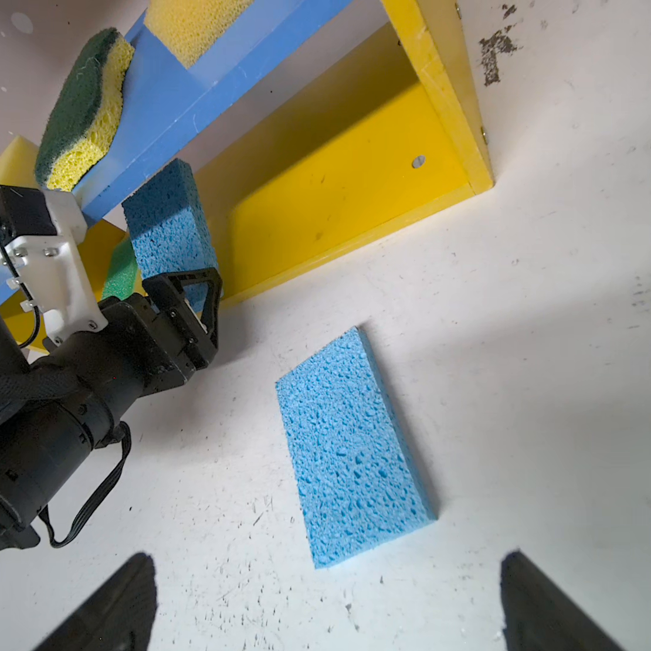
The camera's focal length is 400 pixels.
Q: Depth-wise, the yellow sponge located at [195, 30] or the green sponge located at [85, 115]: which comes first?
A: The yellow sponge, it seems.
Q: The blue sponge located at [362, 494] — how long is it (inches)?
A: I make the blue sponge located at [362, 494] about 4.6 in.
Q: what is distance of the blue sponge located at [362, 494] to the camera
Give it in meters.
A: Looks like 0.221 m.
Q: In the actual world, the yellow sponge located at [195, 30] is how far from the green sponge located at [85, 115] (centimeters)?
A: Somewhere around 10.9 cm.
